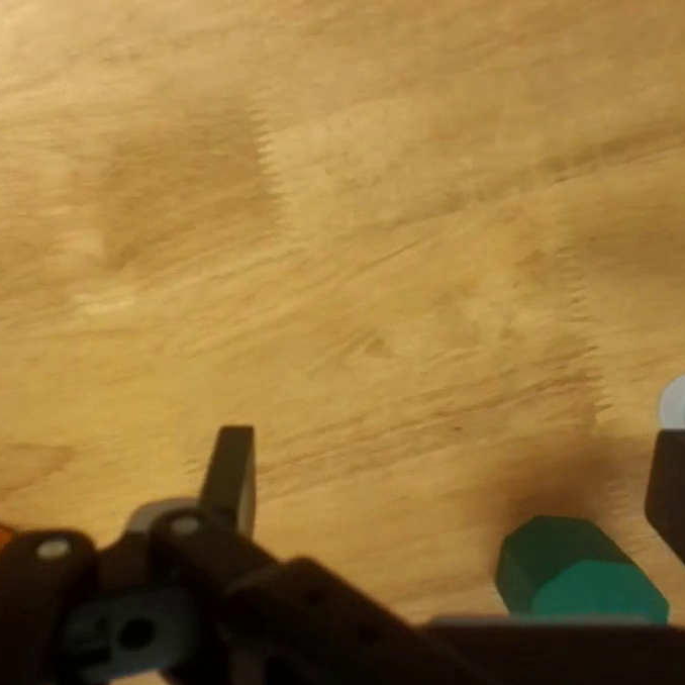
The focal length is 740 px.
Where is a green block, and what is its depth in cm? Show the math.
Pixel: (596, 587)
Opposite edges: (497, 566), (642, 570)
Span in pixels = √((642 − 497)² + (570 − 566)²) = 145 px
True span ≈ 4.3 cm
Depth = focal length × true span ÷ span in pixels = 740 × 4.3 ÷ 145 = 21.9 cm
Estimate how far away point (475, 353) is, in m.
0.232
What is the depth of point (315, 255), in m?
0.231
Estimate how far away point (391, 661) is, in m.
0.079
